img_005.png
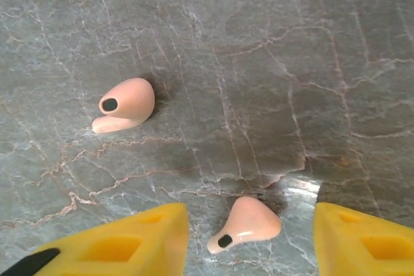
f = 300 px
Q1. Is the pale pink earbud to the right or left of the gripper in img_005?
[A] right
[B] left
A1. [B] left

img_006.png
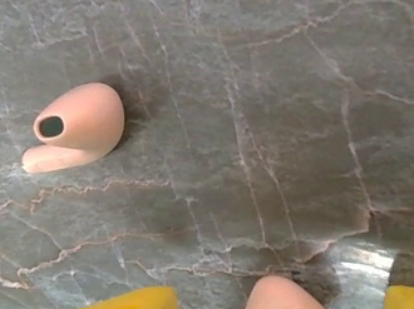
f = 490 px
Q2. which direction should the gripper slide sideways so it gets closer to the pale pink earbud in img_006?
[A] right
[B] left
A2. [B] left

